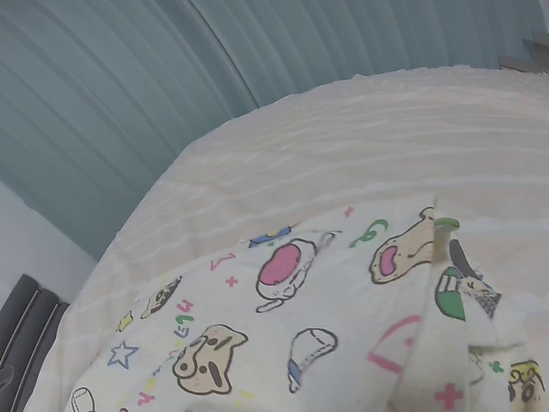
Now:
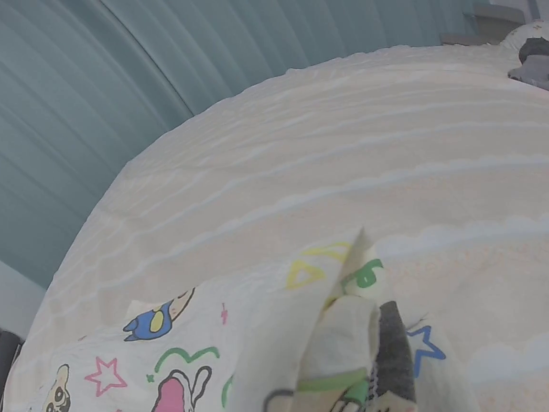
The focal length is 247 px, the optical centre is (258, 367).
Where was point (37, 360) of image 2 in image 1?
[105, 299]
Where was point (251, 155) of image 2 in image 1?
[334, 147]
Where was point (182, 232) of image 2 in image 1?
[276, 199]
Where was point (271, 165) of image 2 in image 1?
[355, 158]
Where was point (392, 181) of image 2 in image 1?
[456, 184]
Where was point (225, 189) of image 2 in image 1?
[314, 171]
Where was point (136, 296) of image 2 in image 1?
[233, 243]
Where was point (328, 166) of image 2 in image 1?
[405, 166]
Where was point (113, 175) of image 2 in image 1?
[172, 153]
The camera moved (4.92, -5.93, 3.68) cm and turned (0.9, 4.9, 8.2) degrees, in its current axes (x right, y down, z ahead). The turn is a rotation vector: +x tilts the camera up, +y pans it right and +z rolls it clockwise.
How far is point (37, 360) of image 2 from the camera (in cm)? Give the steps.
Same point in image 1: (105, 299)
Lens distortion: too large to triangulate
Depth by eye ≈ 32.0 cm
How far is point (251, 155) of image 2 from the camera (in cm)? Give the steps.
Same point in image 1: (334, 147)
Lens distortion: too large to triangulate
Depth by eye ≈ 25.1 cm
